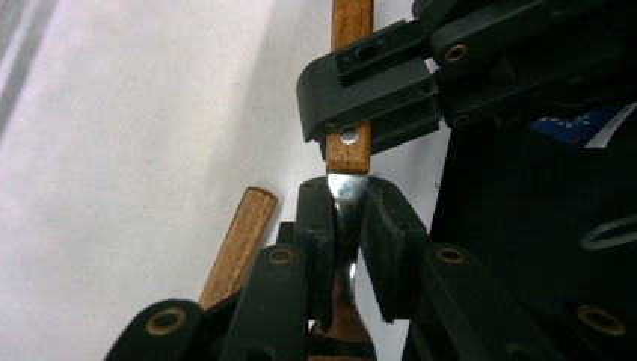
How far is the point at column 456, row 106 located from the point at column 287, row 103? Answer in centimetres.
9.4 centimetres
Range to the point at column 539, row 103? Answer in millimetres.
102 millimetres
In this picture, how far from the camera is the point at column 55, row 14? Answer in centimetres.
16.5 centimetres
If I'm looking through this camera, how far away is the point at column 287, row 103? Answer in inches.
6.8 inches
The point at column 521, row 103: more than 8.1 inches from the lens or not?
no
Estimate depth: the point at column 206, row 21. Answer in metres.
0.174 metres
